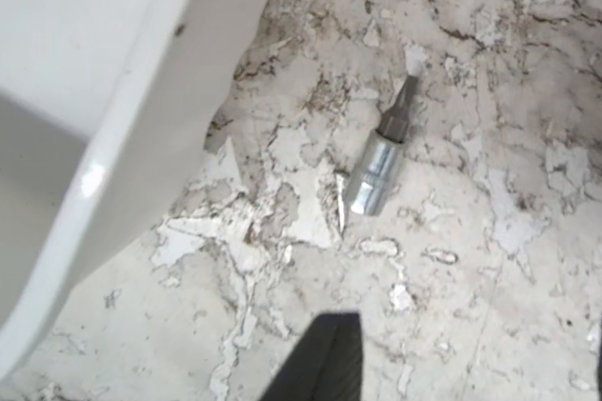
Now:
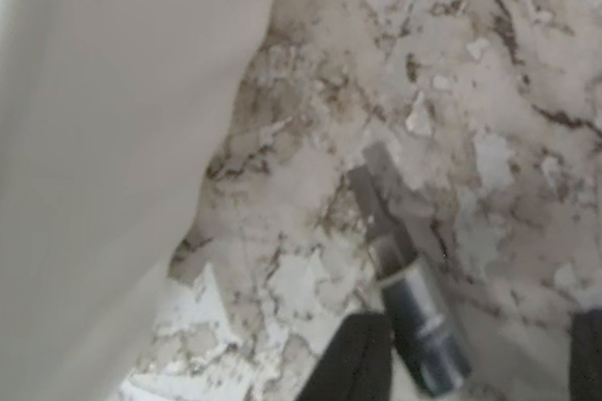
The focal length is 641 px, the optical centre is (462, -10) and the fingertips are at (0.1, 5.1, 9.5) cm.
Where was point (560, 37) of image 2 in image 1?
out of view
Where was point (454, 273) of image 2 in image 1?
[387, 136]
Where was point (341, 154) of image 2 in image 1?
[321, 60]
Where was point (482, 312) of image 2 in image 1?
[407, 159]
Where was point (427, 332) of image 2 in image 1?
[379, 169]
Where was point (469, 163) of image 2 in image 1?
[401, 63]
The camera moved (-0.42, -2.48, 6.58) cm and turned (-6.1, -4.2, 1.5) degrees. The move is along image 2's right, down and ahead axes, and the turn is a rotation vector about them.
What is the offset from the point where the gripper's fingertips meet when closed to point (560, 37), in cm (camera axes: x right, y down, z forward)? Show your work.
In image 1: out of view, so can't triangulate
Depth by eye ≈ 9.4 cm
Right of the camera = (x − centre x) × depth / focal length = (560 − 462) × 9.4 / 641 = 1.4 cm
Down from the camera = (y − centre y) × depth / focal length = (37 − (-10)) × 9.4 / 641 = 0.7 cm
Offset = (right, down, depth) − fingertips = (1.4, 0.7, 9.4) − (0.1, 5.1, 9.5) = (1.3, -4.4, -0.1) cm
Is that point where the fingertips would close? no
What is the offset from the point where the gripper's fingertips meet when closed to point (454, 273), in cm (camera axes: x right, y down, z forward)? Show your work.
In image 1: (387, 136)
Lens distortion: small
With the camera's turn undone = (387, 136) rotated by (6.1, 4.2, -1.5) degrees = (438, 66)
Shift in y = 66 − 273 = -207 px
Pixels from centre = 66 − (-10) = 76 px
Depth = (focal length × move down − pixels from centre × move ahead) / shift = (641 × (-2.48) − 76 × 6.58) / (-207) = (-1589.68 − 500.08) / (-207) = -2089.76 / (-207) = 10.1 cm
Right of the camera ≈ -0.1 cm
Down from the camera ≈ 4.2 cm
Offset = (right, down, depth) − fingertips = (-0.1, 4.2, 10.1) − (0.1, 5.1, 9.5) = (-0.2, -0.9, 0.6) cm
Is that point where the fingertips would close? maybe
